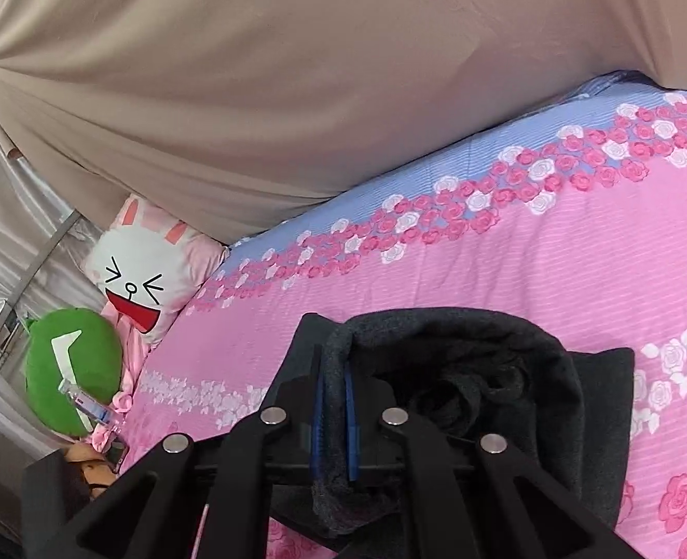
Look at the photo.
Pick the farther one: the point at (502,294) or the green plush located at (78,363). The green plush located at (78,363)
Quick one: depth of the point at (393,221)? 43 centimeters
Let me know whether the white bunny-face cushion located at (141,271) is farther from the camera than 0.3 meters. Yes
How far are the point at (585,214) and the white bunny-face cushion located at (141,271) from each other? 88 centimeters
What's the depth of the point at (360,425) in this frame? 8 centimeters
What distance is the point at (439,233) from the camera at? 36 centimeters
